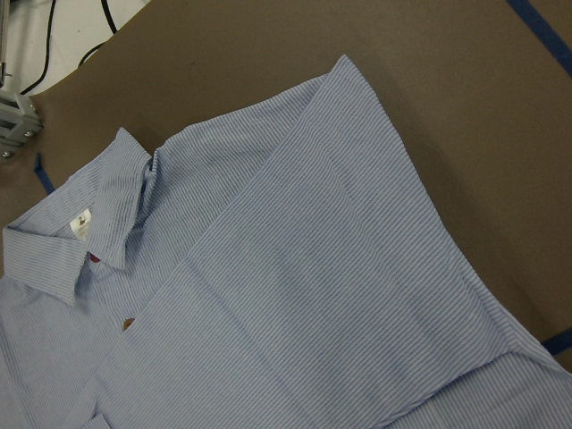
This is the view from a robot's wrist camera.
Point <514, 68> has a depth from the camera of 27.2 cm.
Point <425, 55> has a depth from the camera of 29.1 cm.
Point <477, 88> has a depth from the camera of 27.8 cm.
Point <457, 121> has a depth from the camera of 28.1 cm.
